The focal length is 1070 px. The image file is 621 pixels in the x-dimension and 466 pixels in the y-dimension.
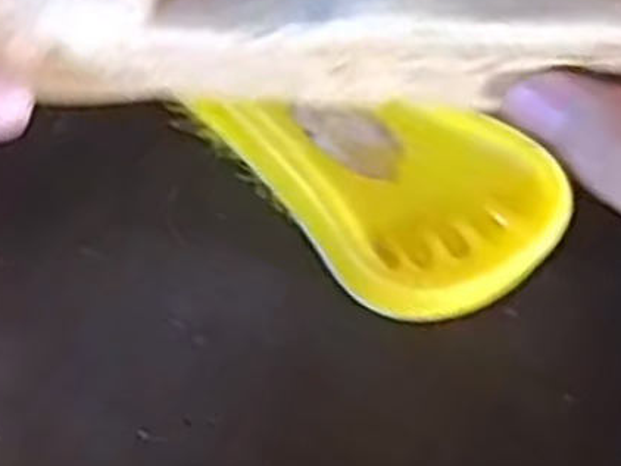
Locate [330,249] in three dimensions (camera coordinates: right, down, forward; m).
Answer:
(0.005, 0.004, 0.285)

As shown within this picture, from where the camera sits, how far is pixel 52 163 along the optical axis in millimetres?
312

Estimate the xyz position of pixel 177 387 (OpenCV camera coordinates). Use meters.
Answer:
(-0.037, 0.043, 0.297)

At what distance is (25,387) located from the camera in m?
0.294

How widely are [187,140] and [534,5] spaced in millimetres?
130

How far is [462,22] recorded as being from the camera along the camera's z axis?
0.716 feet

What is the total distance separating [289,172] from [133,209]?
0.051 metres

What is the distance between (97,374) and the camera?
29.7 cm

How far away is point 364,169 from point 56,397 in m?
0.105

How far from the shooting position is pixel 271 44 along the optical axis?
224 millimetres

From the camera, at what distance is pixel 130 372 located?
0.298 meters

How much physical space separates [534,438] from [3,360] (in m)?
0.148

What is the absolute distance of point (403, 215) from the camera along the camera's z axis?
0.929ft

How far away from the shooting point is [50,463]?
0.288 m

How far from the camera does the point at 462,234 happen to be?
281 mm

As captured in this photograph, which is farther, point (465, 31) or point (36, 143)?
point (36, 143)

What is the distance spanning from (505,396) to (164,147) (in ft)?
0.392

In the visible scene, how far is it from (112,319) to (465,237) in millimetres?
101

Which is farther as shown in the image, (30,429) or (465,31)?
(30,429)

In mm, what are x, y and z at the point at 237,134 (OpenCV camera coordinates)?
(-20, -27, 293)
